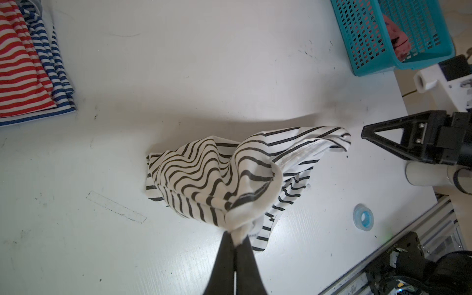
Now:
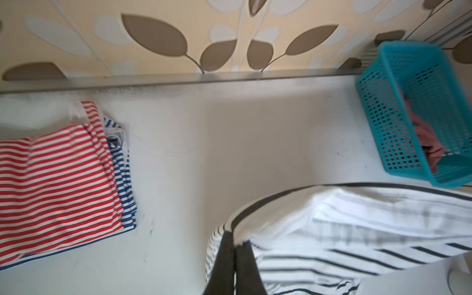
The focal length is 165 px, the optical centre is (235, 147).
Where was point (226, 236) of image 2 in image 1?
on the gripper
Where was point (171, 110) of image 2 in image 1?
out of view
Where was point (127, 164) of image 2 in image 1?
[54, 41]
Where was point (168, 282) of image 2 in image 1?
[121, 167]
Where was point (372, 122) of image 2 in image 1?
[341, 21]
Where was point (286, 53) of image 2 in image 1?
out of view
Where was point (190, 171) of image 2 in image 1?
[138, 56]
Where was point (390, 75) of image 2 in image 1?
out of view
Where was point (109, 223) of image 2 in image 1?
[33, 96]
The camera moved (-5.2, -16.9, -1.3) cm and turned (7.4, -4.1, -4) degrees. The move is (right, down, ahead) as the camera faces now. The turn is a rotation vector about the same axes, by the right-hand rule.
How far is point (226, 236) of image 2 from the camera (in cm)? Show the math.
Same point in image 1: it moves with the camera, so can't triangulate
Depth ≈ 8.6 cm
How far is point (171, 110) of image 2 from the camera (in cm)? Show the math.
Same point in image 1: out of view, so can't triangulate
Depth ≈ 35.5 cm
